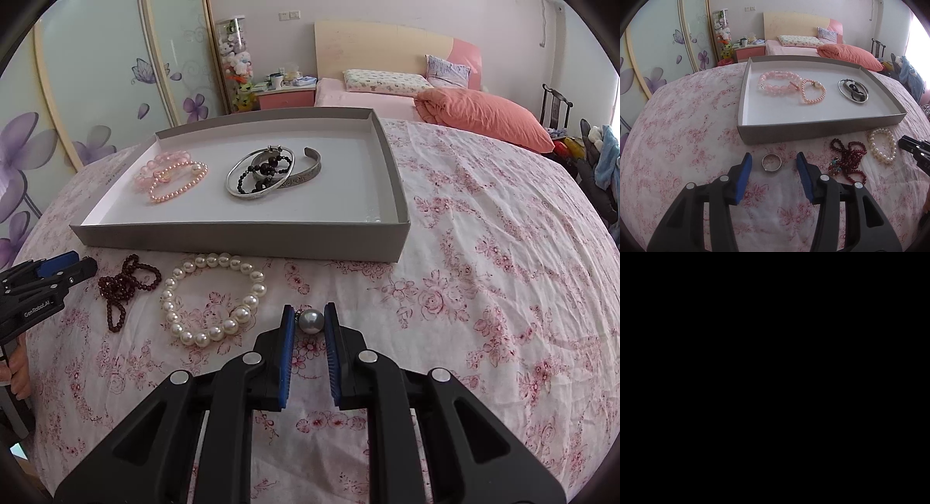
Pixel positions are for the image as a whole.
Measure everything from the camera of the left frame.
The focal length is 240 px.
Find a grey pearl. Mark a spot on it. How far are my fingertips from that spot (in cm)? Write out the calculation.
Where the fingertips would meet: at (311, 317), depth ~ 12.9 cm
Grey pearl: at (310, 322), depth ~ 11.8 cm
Ahead = object depth - fingertip depth = 11.8 - 12.9 = -1.1 cm
Right of the fingertips ~ 0.0 cm
Down from the fingertips ~ -0.1 cm
Total distance = sqrt(ahead**2 + right**2 + down**2) = sqrt((-1.1)**2 + 0.0**2 + (-0.1)**2) = 1.1 cm
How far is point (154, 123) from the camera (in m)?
1.054
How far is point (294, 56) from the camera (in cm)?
152.3
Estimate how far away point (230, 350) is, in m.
0.118
